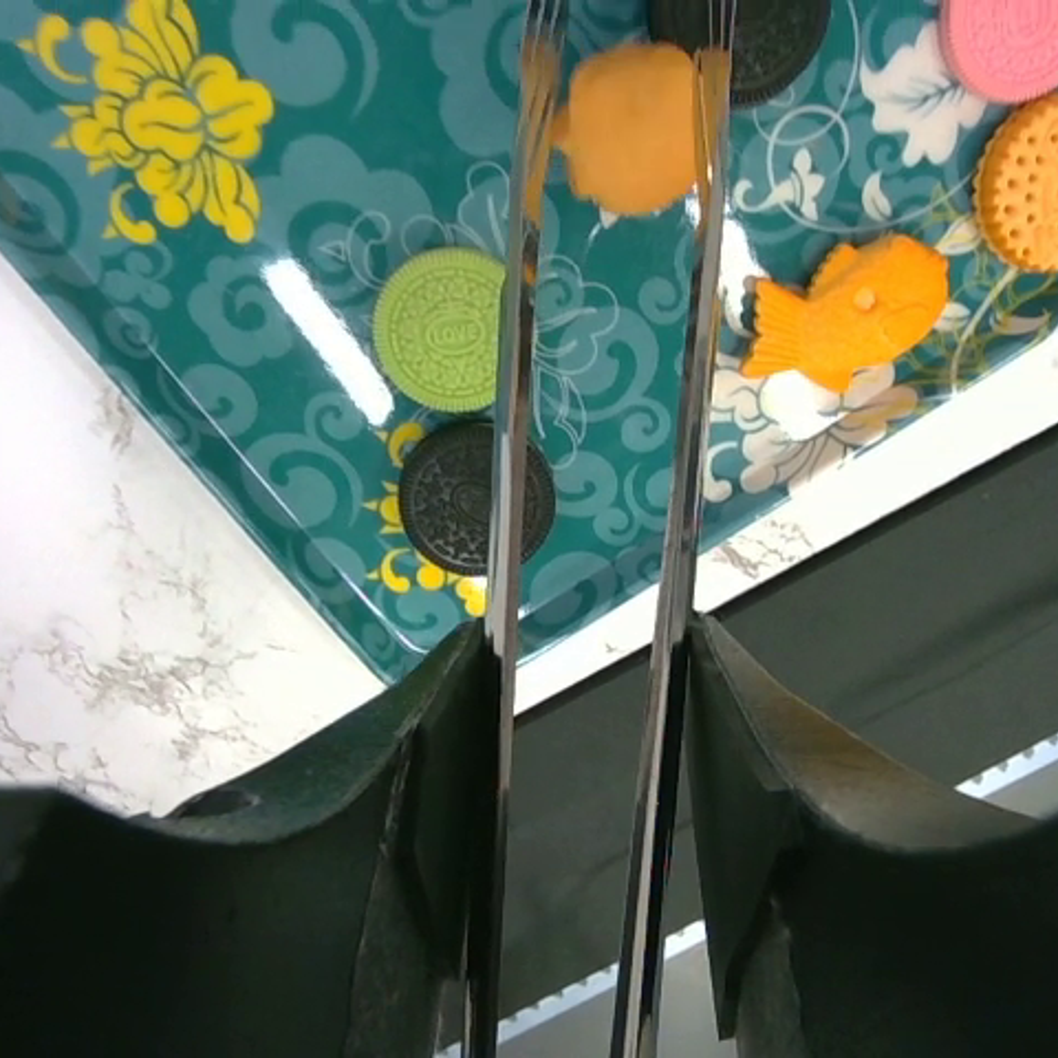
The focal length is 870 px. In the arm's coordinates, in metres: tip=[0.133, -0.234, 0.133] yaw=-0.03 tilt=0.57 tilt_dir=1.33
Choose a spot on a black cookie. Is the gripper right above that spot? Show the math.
Black cookie: pixel (444, 483)
Where the gripper would land: (536, 480)
Gap right in the image ≈ -0.026 m
Gap up in the image ≈ 0.000 m
Image right, in the arm's axes = (cos(yaw), sin(yaw)) = (cos(-0.03), sin(-0.03)) = (1.000, -0.030)
Image up, in the arm's axes = (-sin(yaw), cos(yaw)) = (0.030, 1.000)
Move = gap right * image right + gap up * image up = -0.026 * (1.000, -0.030) + 0.000 * (0.030, 1.000) = (-0.026, 0.001) m
Target = tip + move = (0.133, -0.234) + (-0.026, 0.001) = (0.107, -0.233) m
Distance to move = sqrt((-0.026)^2 + 0.001^2) = 0.026 m
Lined up (within 0.02 m)? 0.026 >= 0.02, so no
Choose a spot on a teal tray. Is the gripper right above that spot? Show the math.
Teal tray: pixel (210, 177)
Where the gripper would land: (536, 480)
Gap right in the image ≈ -0.082 m
Gap up in the image ≈ 0.083 m
Image right, in the arm's axes = (cos(yaw), sin(yaw)) = (cos(-0.03), sin(-0.03)) = (1.000, -0.030)
Image up, in the arm's axes = (-sin(yaw), cos(yaw)) = (0.030, 1.000)
Move = gap right * image right + gap up * image up = -0.082 * (1.000, -0.030) + 0.083 * (0.030, 1.000) = (-0.080, 0.085) m
Target = tip + move = (0.133, -0.234) + (-0.080, 0.085) = (0.053, -0.149) m
Distance to move = sqrt((-0.080)^2 + 0.085^2) = 0.117 m
Lined up (within 0.02 m)? 0.117 >= 0.02, so no
